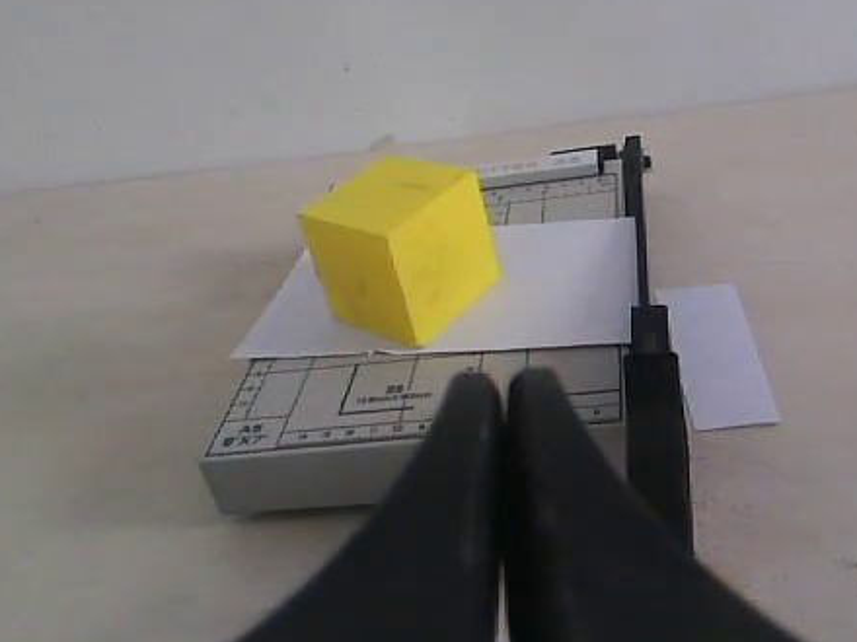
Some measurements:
<question>How far is the paper at pixel (563,292) from where the picture was taken, in centimetres?</question>
<answer>45.3 centimeters</answer>
<question>Can you estimate how wide the cube actually is, in centimetres?</question>
<answer>8.3 centimeters</answer>
<question>What depth would a depth sensor at the camera report for the cube, in centimetres?</question>
<answer>41.2 centimeters</answer>
<question>How far do you reckon the cube at pixel (400,238) is from the paper at pixel (563,292), in centimetres?</question>
<answer>8.8 centimeters</answer>
